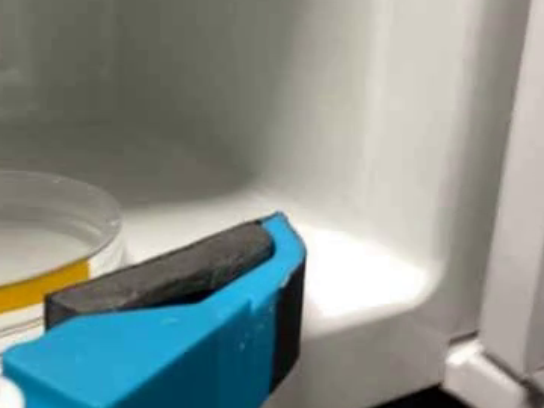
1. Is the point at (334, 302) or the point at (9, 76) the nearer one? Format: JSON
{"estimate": "point at (334, 302)"}
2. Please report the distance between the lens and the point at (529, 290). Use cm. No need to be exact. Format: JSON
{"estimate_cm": 20}
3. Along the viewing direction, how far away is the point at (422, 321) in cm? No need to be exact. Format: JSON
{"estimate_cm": 21}
